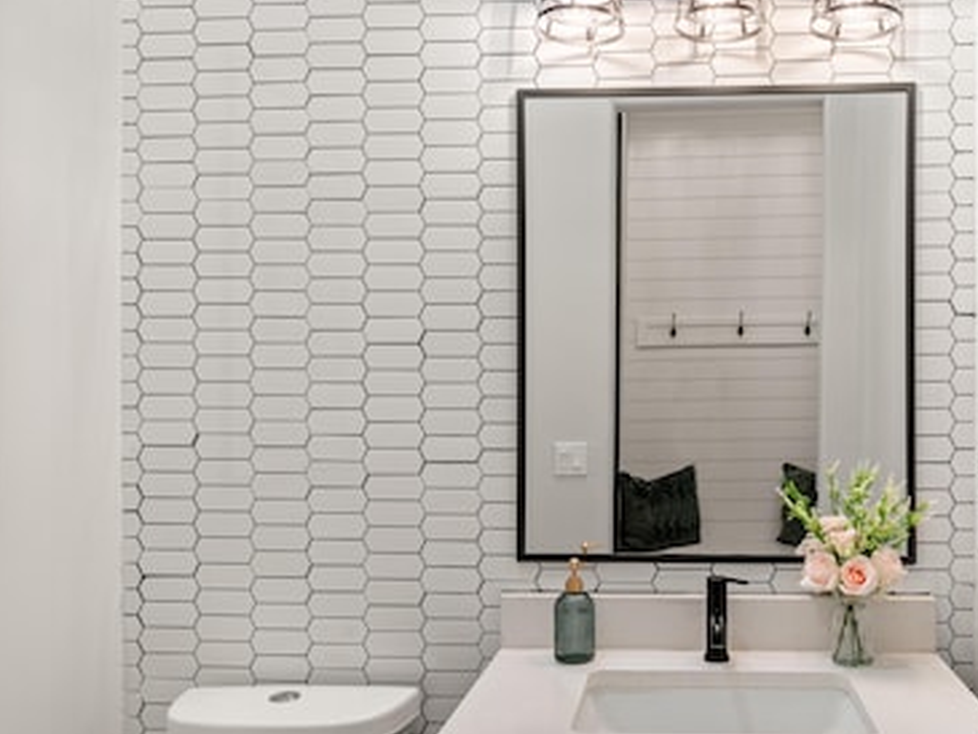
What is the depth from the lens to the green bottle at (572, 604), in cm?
195.2
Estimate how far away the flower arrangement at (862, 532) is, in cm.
189.8
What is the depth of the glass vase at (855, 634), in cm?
194.2
